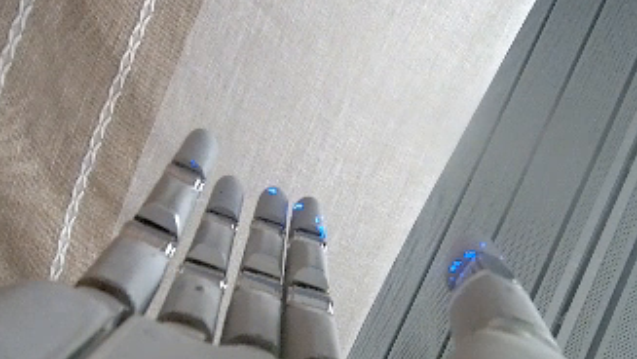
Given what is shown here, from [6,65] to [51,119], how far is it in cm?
6.2

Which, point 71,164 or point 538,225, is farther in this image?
point 538,225

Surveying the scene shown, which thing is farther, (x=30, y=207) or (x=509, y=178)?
(x=509, y=178)

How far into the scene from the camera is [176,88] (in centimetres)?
55.1

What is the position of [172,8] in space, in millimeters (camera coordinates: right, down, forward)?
(-176, -184, 539)

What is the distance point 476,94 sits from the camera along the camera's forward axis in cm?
83.7

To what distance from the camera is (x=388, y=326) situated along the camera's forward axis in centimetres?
157.3

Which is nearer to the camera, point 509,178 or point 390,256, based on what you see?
point 390,256

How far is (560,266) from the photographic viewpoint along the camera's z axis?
1316mm

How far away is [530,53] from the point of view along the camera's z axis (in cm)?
175.7

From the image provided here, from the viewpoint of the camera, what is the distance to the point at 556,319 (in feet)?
4.10

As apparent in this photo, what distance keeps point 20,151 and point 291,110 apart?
0.34 m

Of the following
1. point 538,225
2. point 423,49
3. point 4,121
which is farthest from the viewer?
point 538,225

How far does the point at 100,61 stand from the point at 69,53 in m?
0.03

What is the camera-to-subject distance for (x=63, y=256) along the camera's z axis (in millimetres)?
498

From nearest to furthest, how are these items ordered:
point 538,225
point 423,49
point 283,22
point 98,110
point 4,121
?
point 4,121 < point 98,110 < point 283,22 < point 423,49 < point 538,225

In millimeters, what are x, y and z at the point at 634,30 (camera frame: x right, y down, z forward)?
(999, -424, 1532)

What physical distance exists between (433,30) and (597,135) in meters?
0.96

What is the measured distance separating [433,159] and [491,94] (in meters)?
1.11

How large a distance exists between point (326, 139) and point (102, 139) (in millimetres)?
316

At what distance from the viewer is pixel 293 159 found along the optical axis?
0.65 m

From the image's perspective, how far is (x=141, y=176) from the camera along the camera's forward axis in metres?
0.54

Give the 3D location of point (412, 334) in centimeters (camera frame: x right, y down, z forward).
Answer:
(32.4, 50.6, 149.8)
